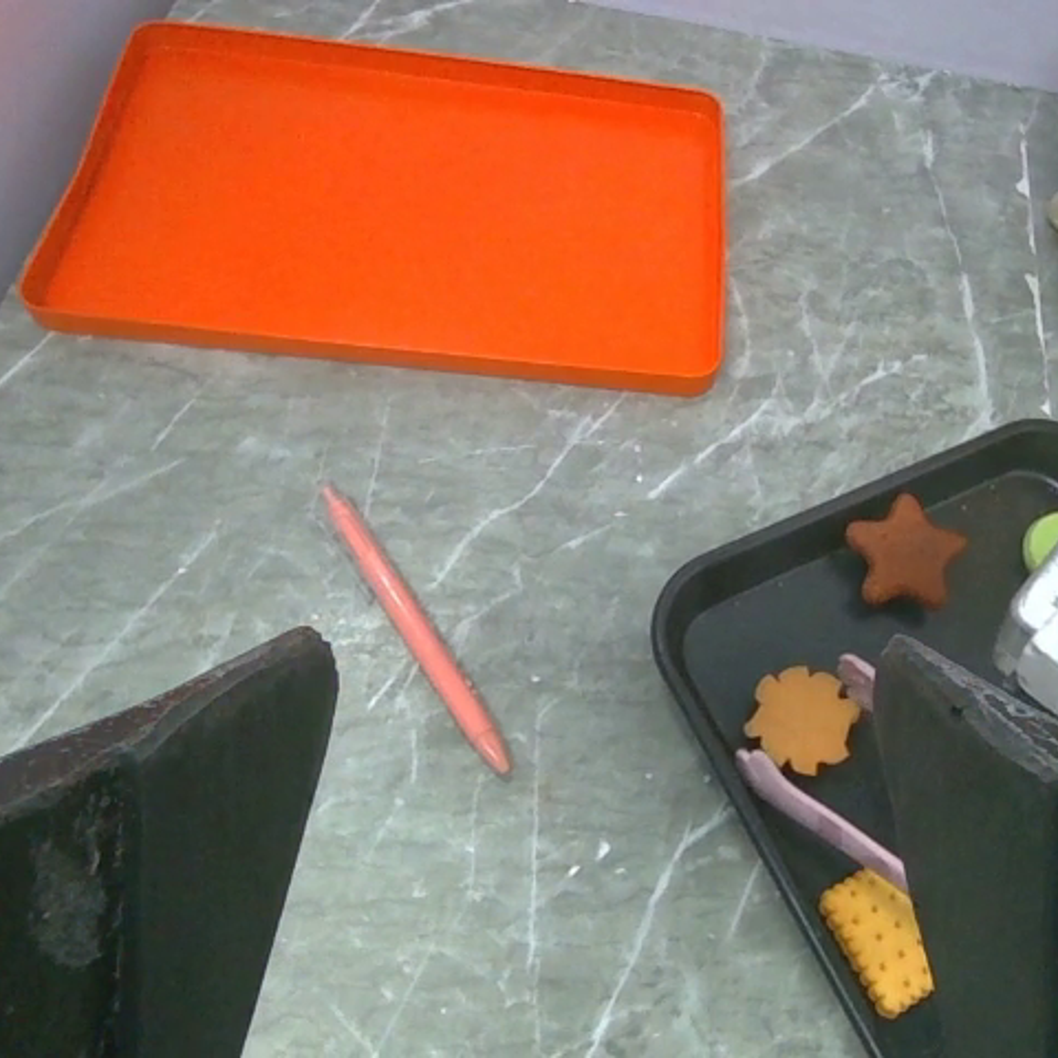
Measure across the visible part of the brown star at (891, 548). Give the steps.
True size ≈ 4.7 cm
Edges: (850, 545), (960, 554)
Size in the image = √((960 − 850)² + (554 − 545)²) = 110 px
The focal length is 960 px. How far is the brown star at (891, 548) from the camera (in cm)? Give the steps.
Distance = focal length × true size / size in the image = 960 × 4.7 / 110 = 41.0 cm
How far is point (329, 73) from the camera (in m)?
0.524
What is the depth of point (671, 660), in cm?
37.1
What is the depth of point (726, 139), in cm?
53.9
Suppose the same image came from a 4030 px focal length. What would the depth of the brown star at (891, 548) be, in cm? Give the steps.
Distance = focal length × true size / size in the image = 4030 × 4.7 / 110 = 172.2 cm
